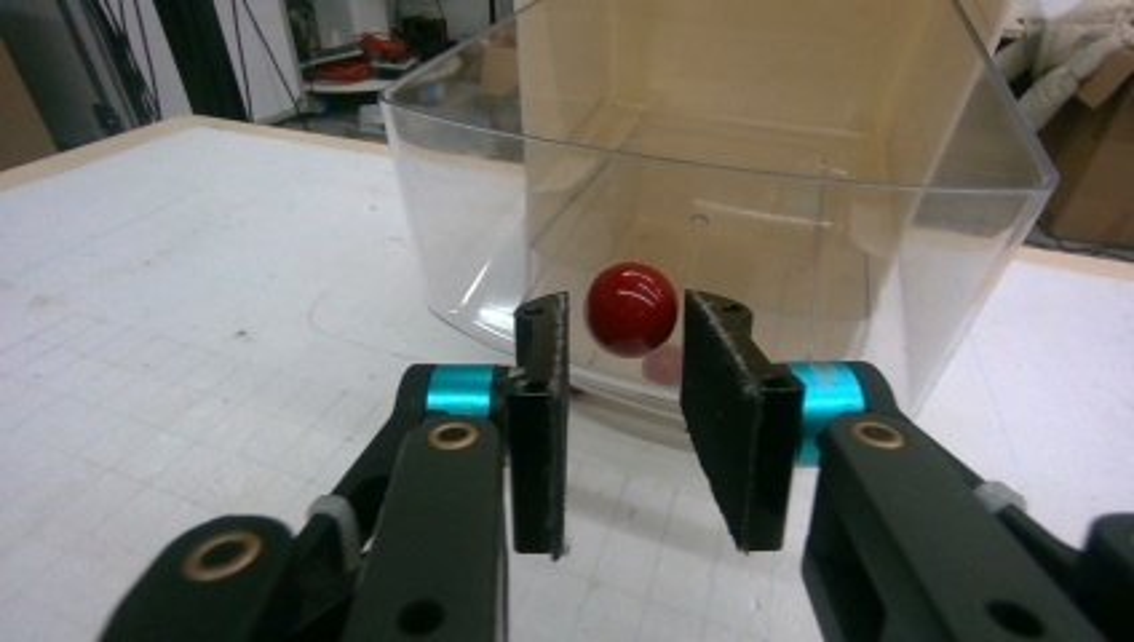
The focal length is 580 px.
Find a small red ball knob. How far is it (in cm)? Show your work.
Position in the image: (632, 308)
Edge pixels: (632, 263), (632, 357)
Apparent size = 357 - 263 = 94 px
Actual size ≈ 2.0 cm
Distance from the camera = focal length * actual size / apparent size = 580 * 2.0 / 94 = 12.3 cm
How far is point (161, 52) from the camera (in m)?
1.152
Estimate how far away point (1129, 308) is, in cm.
33.9
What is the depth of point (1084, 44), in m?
1.711
